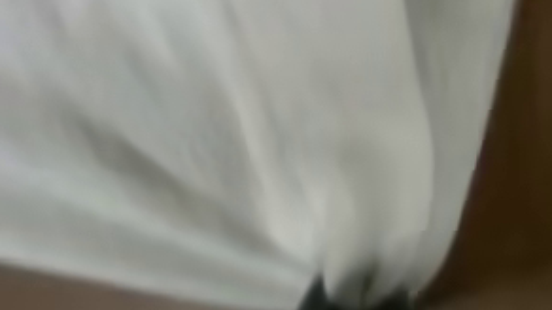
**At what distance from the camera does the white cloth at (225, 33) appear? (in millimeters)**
96

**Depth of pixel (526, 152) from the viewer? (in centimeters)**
8.4

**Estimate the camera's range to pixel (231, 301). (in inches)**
4.4

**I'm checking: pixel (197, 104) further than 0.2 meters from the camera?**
no

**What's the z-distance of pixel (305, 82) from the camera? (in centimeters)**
9.4

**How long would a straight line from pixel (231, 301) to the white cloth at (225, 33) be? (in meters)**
0.046

